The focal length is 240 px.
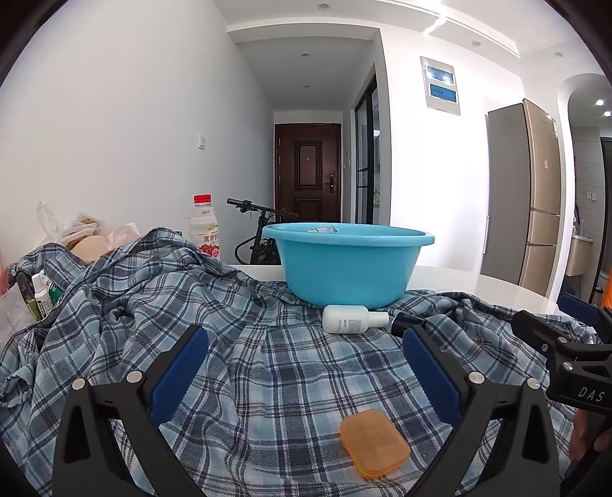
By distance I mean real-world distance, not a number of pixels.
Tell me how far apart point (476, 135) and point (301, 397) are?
2.117 m

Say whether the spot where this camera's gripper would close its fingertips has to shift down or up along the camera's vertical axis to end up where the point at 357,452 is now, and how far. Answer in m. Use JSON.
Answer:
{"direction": "down", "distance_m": 0.105}

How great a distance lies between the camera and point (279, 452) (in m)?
0.137

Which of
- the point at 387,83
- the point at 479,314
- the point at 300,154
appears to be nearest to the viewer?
the point at 479,314

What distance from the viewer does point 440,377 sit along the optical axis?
68 millimetres

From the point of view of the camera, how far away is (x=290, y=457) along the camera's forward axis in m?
0.133

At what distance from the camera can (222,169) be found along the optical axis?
165.7 centimetres

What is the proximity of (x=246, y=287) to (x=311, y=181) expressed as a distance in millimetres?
3955

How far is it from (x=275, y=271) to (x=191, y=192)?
95.7cm

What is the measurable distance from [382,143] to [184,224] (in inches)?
59.98

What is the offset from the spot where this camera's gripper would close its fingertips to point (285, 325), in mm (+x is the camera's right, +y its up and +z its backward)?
(-28, -62, -199)

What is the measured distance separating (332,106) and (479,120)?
276.4 centimetres

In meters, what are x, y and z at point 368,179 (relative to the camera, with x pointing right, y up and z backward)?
(0.708, 0.893, -2.466)

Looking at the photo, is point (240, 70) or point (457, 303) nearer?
point (457, 303)

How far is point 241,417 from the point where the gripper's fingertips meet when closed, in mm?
129

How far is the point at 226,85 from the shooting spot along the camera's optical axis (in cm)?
143.8

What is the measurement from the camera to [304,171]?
4044 mm

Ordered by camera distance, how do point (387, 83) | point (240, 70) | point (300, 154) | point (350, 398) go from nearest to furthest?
point (350, 398) → point (387, 83) → point (240, 70) → point (300, 154)

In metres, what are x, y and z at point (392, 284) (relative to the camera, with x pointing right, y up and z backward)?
(0.126, -0.037, -0.325)

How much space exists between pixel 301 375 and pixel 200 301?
0.507ft

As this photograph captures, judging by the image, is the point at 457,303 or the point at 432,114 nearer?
the point at 457,303

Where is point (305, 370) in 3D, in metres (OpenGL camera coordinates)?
(-0.001, -0.122, -0.235)

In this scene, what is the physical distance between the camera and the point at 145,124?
68.9 centimetres

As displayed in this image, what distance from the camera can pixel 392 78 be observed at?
1.275 metres

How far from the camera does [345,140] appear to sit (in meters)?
3.574

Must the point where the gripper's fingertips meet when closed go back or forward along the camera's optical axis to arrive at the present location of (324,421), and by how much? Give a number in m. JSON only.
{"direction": "forward", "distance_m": 0.039}

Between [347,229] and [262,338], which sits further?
[347,229]
